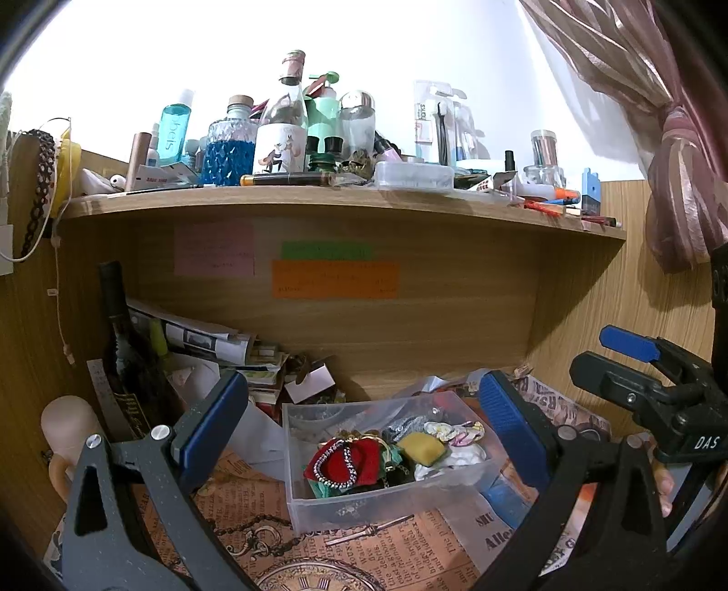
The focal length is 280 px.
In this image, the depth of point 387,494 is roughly 215 millimeters.
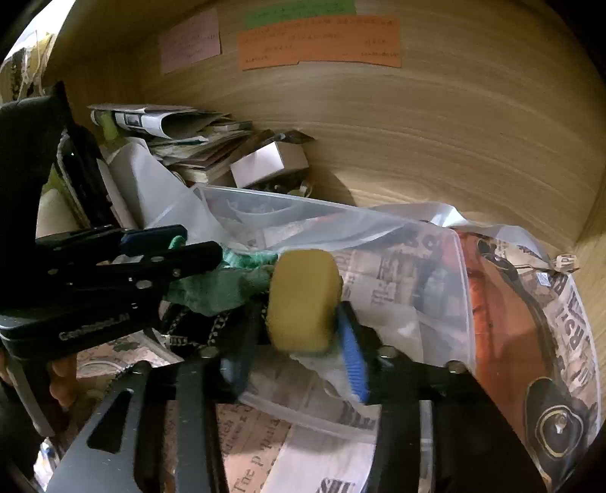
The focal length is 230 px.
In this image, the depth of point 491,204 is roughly 212 millimeters.
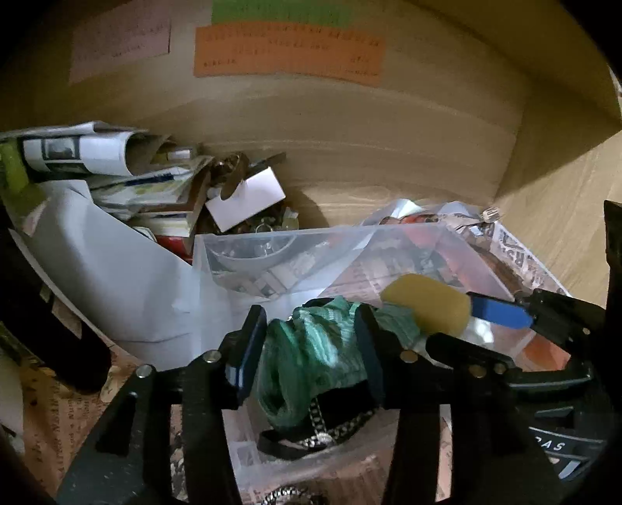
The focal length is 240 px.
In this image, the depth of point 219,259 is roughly 188 millimeters.
